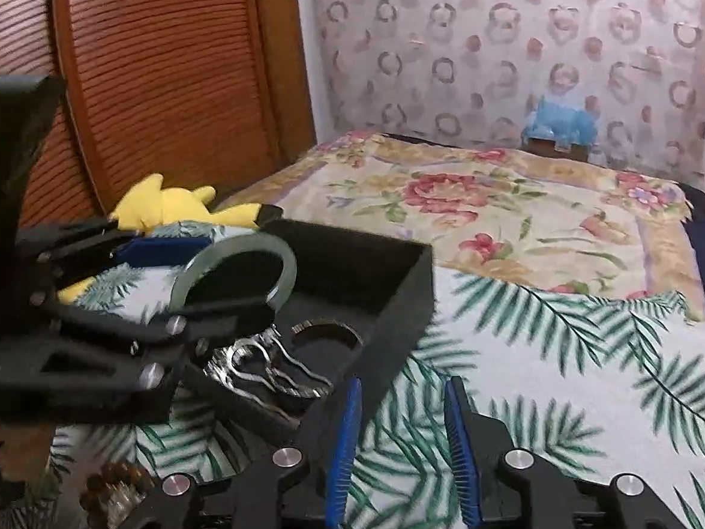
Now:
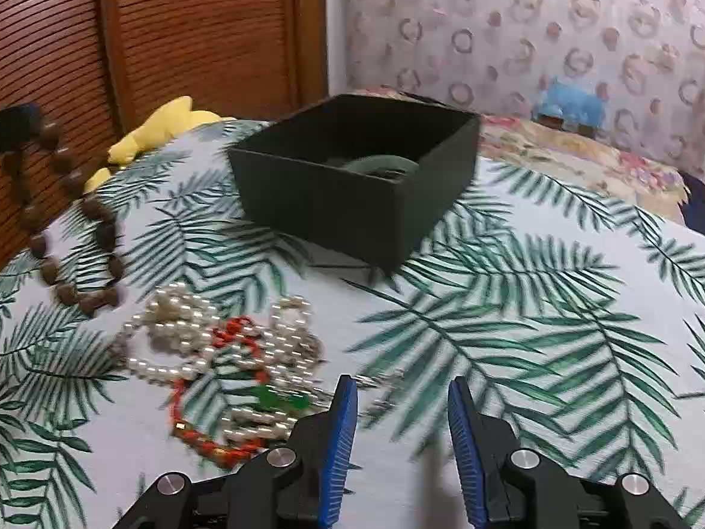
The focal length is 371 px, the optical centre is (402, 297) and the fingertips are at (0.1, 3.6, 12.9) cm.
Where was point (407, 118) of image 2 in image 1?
[364, 259]
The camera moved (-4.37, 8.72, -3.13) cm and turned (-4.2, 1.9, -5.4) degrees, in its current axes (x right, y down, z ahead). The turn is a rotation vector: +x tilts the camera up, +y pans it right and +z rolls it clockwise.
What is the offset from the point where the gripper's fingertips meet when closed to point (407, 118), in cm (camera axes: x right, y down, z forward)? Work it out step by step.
In image 1: (364, 259)
Lens distortion: too large to triangulate
Estimated depth ~ 26.3 cm
Right of the camera ~ 0.3 cm
Down from the camera ~ -13.8 cm
From the fingertips = (right, down, depth) - fingertips = (0.3, -13.8, 26.3) - (0.1, 3.6, 12.9) = (0.2, -17.4, 13.4) cm
If I closed now, would that point be between the fingertips? no
